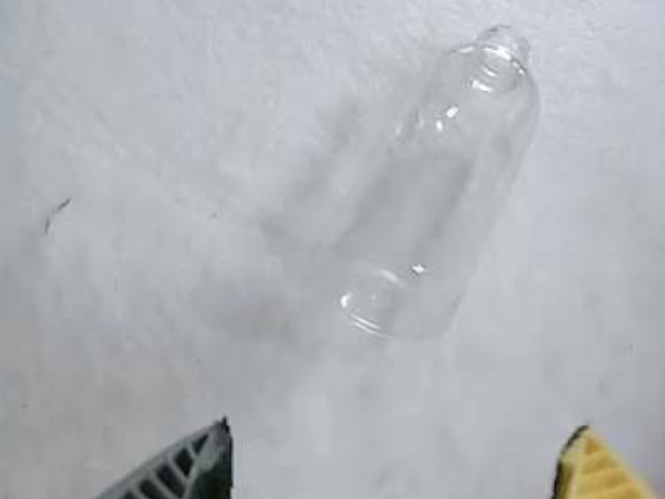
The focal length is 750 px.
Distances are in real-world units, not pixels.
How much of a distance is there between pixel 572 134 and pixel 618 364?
89 millimetres

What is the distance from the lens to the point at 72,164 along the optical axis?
9.19 inches

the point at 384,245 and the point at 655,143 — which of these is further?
the point at 655,143

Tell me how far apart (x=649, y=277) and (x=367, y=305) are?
0.10 m

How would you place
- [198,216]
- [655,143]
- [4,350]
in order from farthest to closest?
[655,143], [198,216], [4,350]

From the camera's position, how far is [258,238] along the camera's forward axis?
234 mm

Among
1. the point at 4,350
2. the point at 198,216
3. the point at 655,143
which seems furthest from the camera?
the point at 655,143

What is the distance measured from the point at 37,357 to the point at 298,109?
12.1cm

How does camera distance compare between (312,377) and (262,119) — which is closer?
(312,377)

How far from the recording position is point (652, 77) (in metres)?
0.31

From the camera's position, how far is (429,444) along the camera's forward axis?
0.21 metres

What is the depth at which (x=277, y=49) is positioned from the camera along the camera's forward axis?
27.5 cm

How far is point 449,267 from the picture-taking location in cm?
24.3

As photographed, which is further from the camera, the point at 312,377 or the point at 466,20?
the point at 466,20

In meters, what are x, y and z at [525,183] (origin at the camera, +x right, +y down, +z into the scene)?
(0.066, -0.023, 0.267)

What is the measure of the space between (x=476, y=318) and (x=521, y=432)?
37 millimetres

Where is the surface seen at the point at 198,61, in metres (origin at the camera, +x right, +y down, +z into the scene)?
(-0.047, -0.065, 0.265)

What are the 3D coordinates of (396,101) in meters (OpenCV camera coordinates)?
(0.022, -0.053, 0.274)

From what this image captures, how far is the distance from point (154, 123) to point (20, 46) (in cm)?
5.3

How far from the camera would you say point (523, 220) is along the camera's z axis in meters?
0.26

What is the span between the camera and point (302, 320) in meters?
0.22

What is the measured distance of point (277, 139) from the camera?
25.5 centimetres

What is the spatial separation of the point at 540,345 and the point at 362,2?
0.484ft
